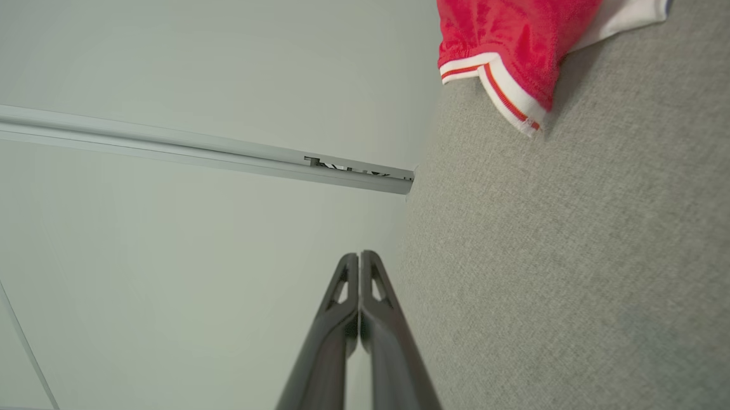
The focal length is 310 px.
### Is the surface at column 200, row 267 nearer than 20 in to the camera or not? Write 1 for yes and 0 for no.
0

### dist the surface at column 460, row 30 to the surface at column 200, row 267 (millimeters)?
Approx. 644 mm.

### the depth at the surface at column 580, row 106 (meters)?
Approx. 0.188 m.

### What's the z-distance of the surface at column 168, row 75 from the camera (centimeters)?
Approx. 52.6 cm.

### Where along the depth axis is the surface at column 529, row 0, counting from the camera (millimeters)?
Approx. 172 mm.

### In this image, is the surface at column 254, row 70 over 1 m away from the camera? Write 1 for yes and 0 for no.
0

